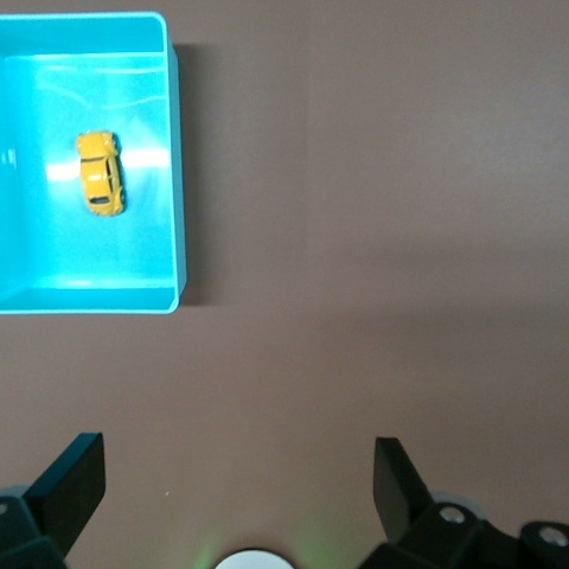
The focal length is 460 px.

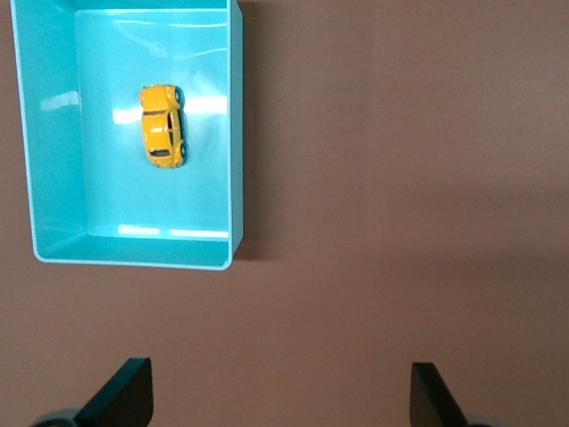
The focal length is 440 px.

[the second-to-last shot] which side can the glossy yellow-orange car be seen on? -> Left.
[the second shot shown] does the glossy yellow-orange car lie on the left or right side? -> Left.
